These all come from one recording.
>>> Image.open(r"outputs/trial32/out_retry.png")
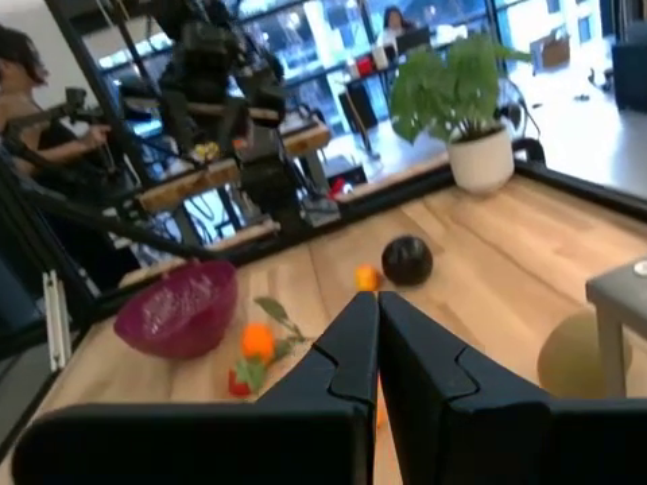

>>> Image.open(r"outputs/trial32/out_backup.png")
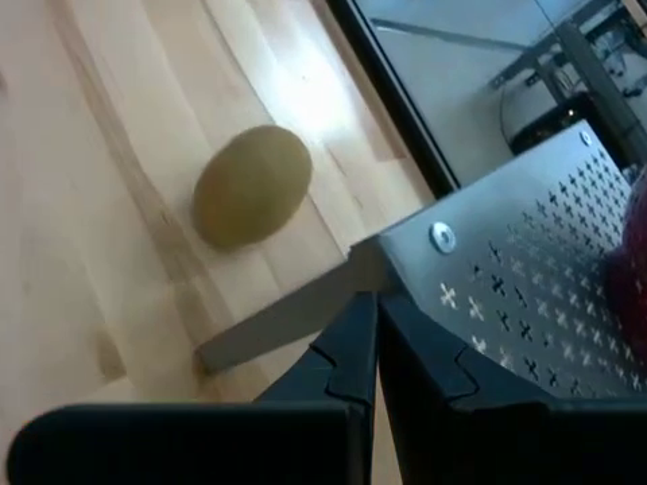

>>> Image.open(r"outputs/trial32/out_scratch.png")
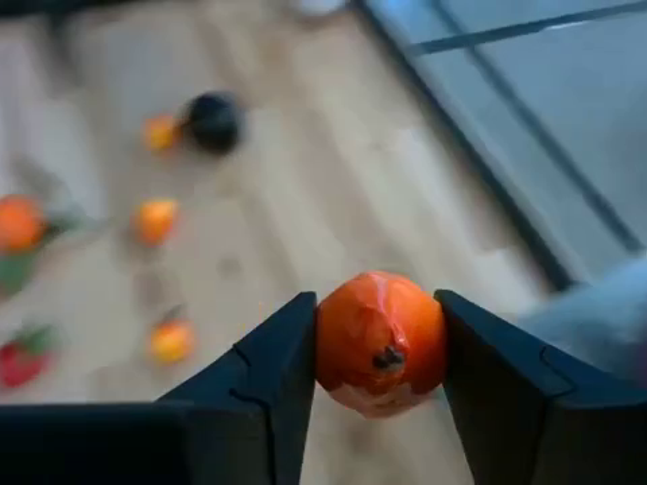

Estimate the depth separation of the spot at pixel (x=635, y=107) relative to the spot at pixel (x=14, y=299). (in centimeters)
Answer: Just about 154.4 cm.
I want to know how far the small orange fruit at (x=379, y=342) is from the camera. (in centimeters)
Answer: The depth is 8.5 cm.
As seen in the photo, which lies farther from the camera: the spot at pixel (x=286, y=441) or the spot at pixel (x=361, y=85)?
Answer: That would be the spot at pixel (x=361, y=85).
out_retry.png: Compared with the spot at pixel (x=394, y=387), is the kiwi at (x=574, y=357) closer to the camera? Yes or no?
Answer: No
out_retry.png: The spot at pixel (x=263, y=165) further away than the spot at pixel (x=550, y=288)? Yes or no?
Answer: Yes
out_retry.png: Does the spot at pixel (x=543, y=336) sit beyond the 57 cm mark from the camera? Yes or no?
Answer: No
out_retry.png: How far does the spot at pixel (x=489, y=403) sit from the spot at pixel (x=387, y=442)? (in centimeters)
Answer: About 29.7 cm apart.
